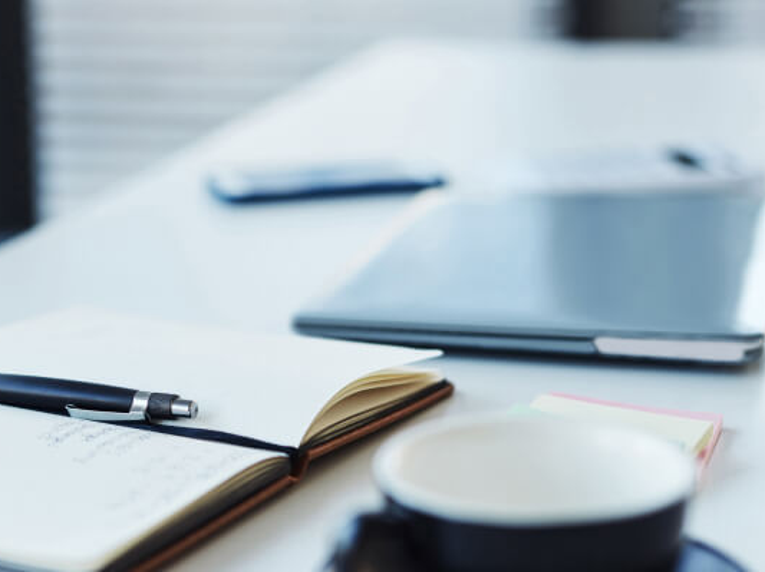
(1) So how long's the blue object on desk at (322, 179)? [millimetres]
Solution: Around 151 mm
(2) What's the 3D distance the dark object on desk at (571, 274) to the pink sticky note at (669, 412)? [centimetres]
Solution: Around 18.3 cm
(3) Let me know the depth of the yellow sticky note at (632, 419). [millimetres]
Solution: Around 884 mm
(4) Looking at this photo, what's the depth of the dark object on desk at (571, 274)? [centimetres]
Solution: Around 107.2 cm
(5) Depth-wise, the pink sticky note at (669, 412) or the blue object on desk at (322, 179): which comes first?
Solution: The pink sticky note
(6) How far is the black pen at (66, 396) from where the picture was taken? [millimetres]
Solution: Around 886 mm
